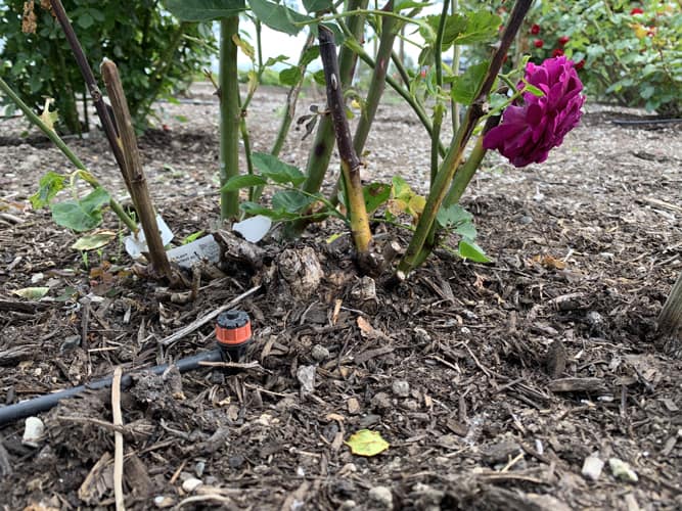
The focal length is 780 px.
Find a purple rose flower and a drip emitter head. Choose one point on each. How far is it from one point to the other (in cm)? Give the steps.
Purple rose flower: pixel (539, 113), depth ~ 55.5 cm
Drip emitter head: pixel (233, 333), depth ~ 57.2 cm
Offset in the image plane ~ 27.3 cm
Depth offset = 57.2 - 55.5 = 1.7 cm
Total distance = sqrt(offset in the image plane**2 + depth offset**2) = sqrt(27.3**2 + 1.7**2) = 27.4 cm
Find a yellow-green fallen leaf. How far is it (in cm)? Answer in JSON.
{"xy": [93, 240], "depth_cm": 75.0}
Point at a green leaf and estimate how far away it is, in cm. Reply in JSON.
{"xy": [81, 211], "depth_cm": 58.9}
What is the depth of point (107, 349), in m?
0.612
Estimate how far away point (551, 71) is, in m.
0.559
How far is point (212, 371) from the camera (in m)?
0.586
